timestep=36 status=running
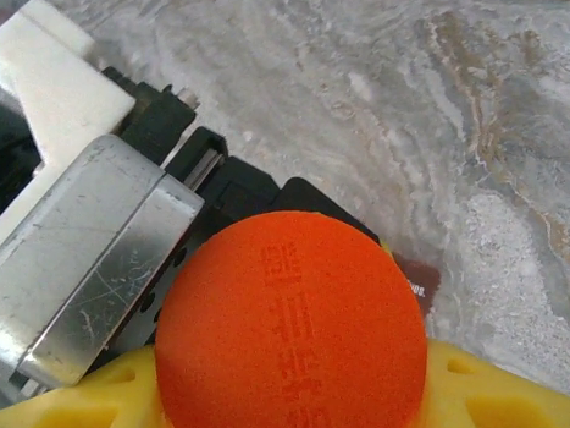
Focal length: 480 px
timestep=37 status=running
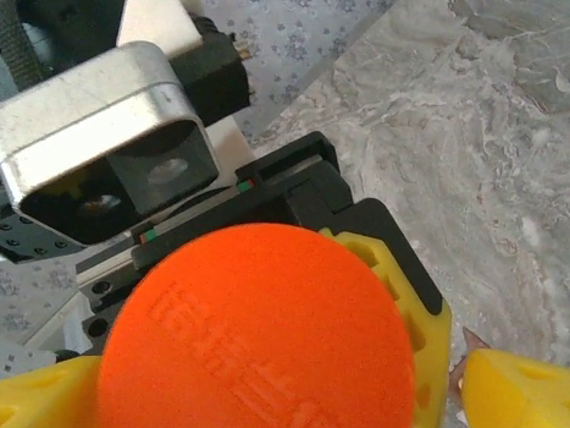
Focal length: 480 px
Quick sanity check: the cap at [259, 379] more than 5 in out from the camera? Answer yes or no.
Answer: no
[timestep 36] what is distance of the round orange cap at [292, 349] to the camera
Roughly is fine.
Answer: ~3 in
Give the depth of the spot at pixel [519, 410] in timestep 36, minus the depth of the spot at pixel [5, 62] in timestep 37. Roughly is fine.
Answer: -3 in
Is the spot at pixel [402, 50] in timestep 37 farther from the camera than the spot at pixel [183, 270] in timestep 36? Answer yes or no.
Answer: yes
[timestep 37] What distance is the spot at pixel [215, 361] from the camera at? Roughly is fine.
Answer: ~3 in
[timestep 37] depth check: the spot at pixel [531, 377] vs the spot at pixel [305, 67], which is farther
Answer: the spot at pixel [305, 67]
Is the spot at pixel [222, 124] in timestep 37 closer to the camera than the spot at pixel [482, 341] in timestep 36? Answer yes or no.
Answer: yes
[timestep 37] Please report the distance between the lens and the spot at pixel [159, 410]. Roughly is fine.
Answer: ~3 in
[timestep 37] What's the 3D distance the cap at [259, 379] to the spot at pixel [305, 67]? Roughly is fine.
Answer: ~32 in
